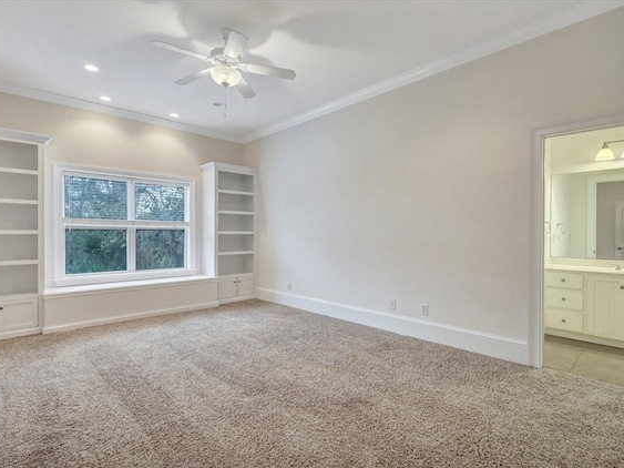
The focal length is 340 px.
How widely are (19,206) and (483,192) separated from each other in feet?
17.3

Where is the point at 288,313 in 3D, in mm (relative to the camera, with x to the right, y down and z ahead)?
(-348, 1175, 4982)

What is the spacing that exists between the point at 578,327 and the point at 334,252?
3.04 m

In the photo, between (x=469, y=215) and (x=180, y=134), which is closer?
(x=469, y=215)

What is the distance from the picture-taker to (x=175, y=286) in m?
5.05

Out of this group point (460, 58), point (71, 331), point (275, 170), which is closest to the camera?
point (460, 58)

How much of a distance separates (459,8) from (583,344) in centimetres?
384

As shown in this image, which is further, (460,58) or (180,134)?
(180,134)

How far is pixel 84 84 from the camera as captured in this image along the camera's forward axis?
3988 millimetres

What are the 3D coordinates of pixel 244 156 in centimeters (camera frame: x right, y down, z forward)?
(-129, -147, 639)

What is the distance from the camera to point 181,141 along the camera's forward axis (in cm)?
556

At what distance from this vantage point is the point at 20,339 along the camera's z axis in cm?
370

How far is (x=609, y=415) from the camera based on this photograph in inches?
89.3

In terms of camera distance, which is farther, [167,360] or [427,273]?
[427,273]

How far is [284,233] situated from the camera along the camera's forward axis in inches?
220

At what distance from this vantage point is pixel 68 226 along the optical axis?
4468mm

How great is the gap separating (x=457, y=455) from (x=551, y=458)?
49cm

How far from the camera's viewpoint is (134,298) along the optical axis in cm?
465

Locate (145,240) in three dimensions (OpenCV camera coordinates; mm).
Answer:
(-2616, 97, 5236)

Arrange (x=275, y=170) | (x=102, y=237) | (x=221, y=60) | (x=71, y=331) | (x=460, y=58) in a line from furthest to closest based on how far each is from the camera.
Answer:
(x=275, y=170), (x=102, y=237), (x=71, y=331), (x=460, y=58), (x=221, y=60)

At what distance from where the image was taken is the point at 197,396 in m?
2.48

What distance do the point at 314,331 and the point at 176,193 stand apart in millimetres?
3321

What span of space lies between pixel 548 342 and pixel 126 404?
443 centimetres
